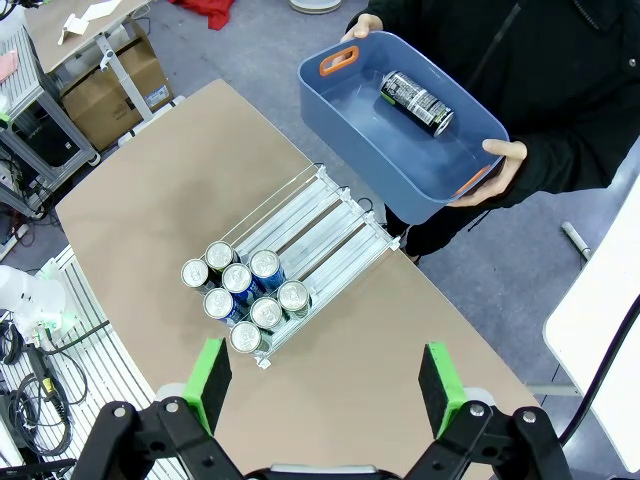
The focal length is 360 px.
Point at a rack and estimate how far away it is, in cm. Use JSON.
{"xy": [325, 237], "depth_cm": 75.9}
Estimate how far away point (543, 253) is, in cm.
172.2
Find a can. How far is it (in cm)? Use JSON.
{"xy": [398, 89], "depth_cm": 49.9}
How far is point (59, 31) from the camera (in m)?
1.154
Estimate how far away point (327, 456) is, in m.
0.627
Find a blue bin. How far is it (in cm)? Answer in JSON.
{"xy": [438, 174], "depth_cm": 52.3}
